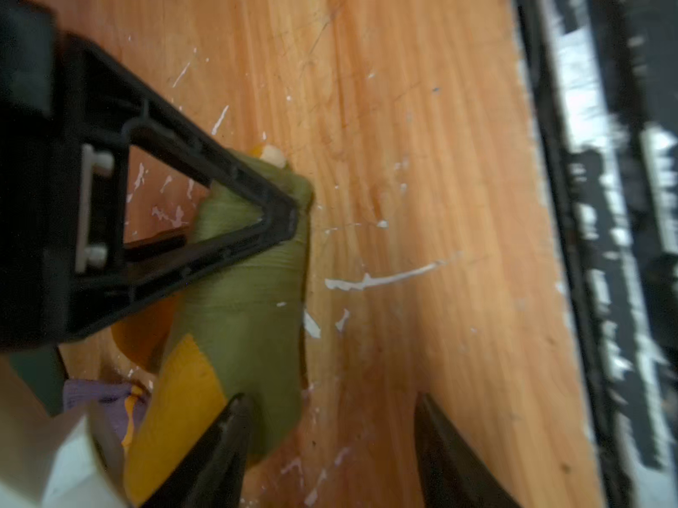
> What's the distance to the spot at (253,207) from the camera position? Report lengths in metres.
about 0.112 metres
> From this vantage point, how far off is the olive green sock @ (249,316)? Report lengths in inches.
about 4.2 inches
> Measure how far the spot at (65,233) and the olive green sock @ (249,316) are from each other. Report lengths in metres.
about 0.059 metres
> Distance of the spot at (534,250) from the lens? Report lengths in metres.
about 0.099 metres
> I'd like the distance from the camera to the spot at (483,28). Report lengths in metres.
about 0.103 metres
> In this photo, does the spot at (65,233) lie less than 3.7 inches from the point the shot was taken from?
yes
